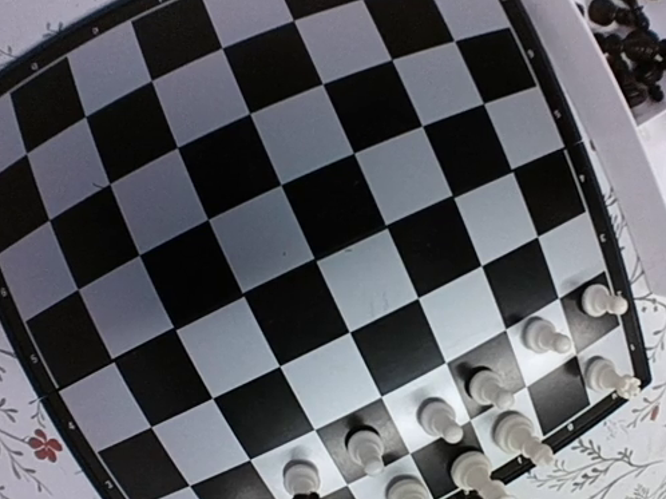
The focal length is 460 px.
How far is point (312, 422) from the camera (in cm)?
18.3
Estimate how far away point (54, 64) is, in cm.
14.2
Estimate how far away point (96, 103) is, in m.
0.15
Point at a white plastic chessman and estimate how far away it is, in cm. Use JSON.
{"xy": [472, 468], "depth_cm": 19.2}
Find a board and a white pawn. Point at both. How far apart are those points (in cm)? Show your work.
Board: at (276, 201), depth: about 17.1 cm
White pawn: at (436, 416), depth: about 18.7 cm
Offset across the image: about 10.9 cm
Depth offset = 18.7 - 17.1 = 1.6 cm
Distance = sqrt(offset across the image^2 + depth offset^2) = sqrt(10.9^2 + 1.6^2) = 11.0 cm
